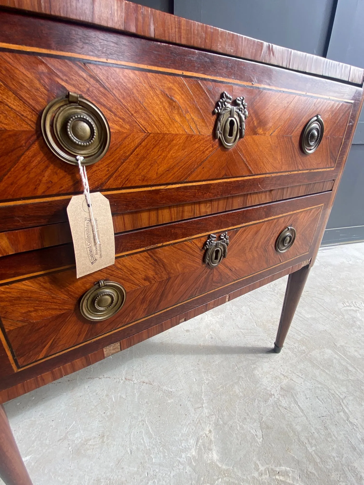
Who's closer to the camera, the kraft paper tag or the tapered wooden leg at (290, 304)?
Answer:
the kraft paper tag
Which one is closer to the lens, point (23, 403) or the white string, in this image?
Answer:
the white string
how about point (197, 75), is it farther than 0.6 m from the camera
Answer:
no
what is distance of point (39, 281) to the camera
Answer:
0.369 m
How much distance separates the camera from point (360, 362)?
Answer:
0.916 m
